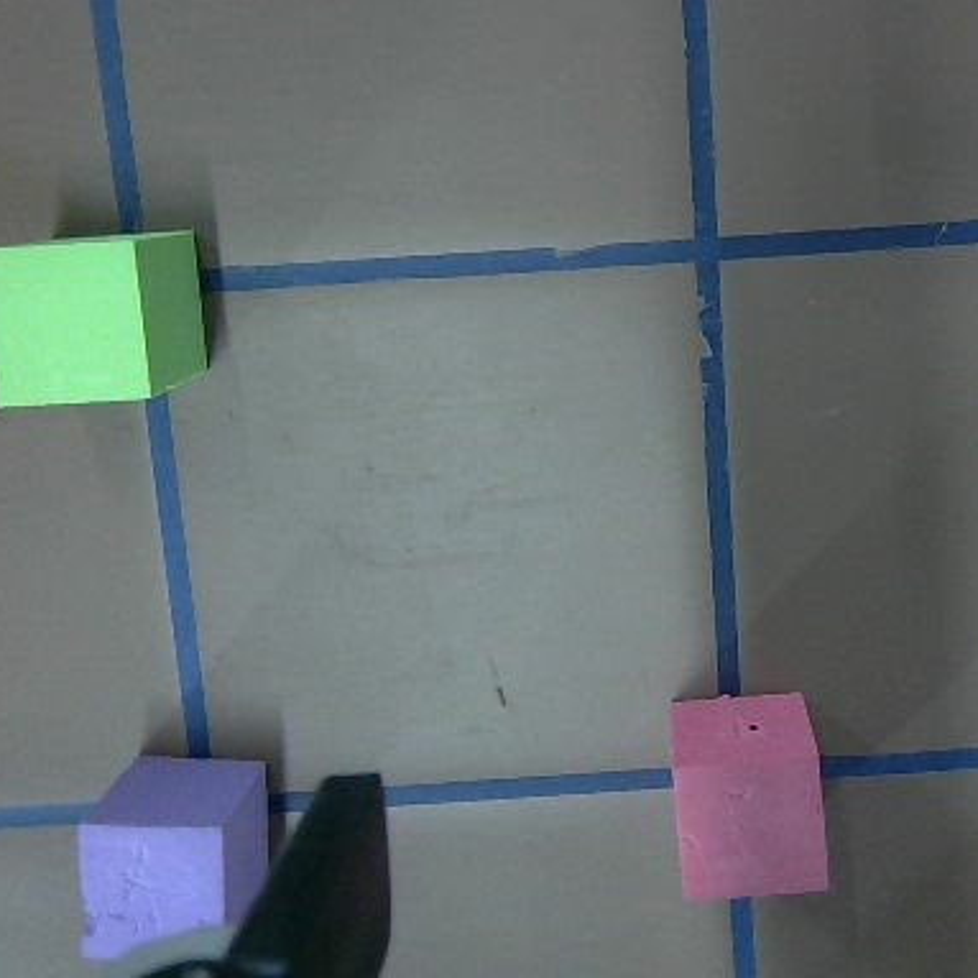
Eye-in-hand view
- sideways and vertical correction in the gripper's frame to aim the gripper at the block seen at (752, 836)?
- right: 2.7 cm, down: 16.6 cm
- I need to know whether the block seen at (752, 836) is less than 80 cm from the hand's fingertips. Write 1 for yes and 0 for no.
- 1
